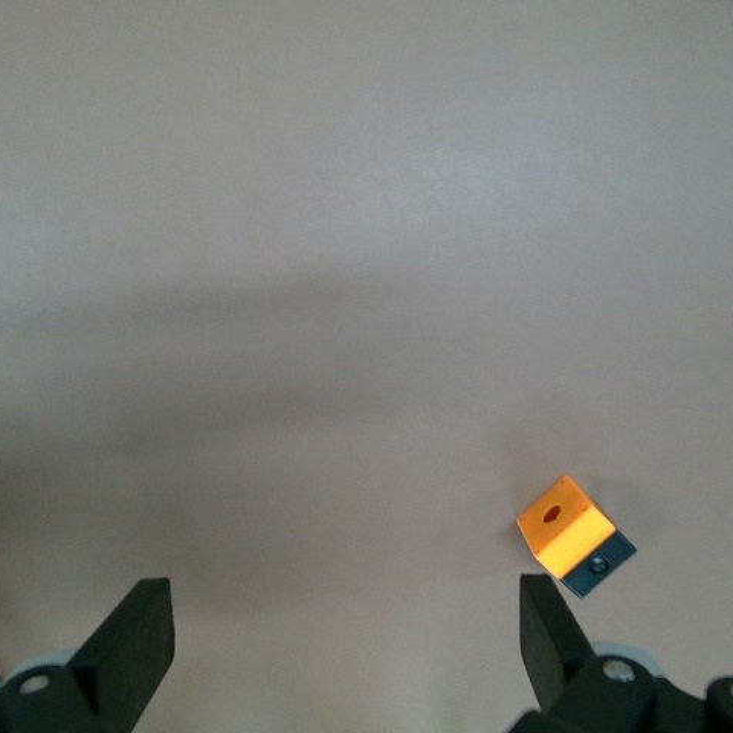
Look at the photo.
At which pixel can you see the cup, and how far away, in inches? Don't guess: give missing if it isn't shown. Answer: missing
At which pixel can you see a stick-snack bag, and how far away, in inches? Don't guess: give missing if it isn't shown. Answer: missing
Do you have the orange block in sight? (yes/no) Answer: Yes.
